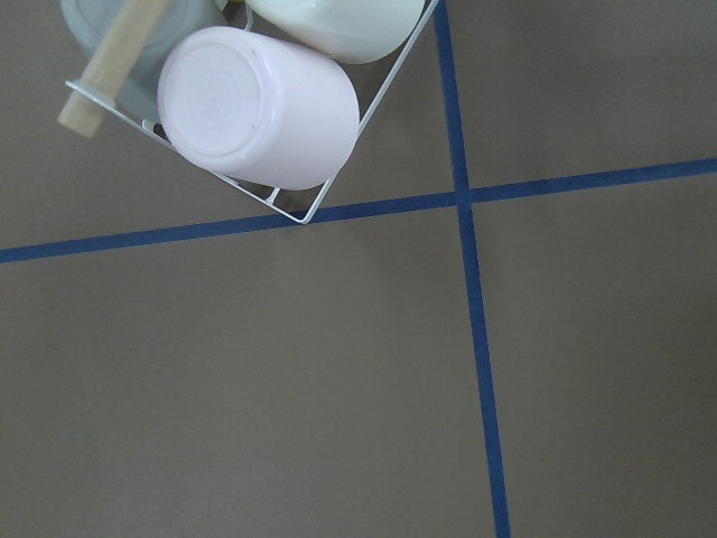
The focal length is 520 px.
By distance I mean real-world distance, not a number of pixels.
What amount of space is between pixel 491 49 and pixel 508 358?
21.3 cm

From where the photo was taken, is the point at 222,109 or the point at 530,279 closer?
the point at 222,109

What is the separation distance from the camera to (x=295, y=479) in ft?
1.221

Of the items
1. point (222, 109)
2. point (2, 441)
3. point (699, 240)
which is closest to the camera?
point (222, 109)

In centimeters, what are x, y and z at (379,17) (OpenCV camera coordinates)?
(1.0, -12.1, 24.8)

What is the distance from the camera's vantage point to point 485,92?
0.360 metres

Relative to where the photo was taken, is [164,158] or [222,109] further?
[164,158]

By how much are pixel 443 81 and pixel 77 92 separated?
0.242 m

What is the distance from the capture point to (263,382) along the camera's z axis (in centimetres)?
37.3

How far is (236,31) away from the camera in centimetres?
20.6

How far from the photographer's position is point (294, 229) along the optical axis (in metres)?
0.370

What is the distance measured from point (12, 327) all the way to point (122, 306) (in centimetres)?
8.7

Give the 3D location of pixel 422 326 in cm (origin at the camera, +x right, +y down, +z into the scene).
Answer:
(4.5, 3.8, 36.5)

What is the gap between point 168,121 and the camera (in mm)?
217

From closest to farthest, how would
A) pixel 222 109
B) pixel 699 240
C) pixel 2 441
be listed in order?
pixel 222 109, pixel 699 240, pixel 2 441

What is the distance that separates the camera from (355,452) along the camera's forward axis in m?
0.369

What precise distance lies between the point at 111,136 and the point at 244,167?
21.8 cm

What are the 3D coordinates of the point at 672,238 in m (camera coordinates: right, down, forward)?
(0.212, -0.023, 0.352)

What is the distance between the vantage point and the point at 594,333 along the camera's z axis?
1.169 feet

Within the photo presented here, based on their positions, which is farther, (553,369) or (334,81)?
(553,369)

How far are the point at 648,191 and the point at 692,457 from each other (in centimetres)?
18.4

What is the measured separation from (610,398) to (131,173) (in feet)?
1.223

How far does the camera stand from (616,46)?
0.353 m
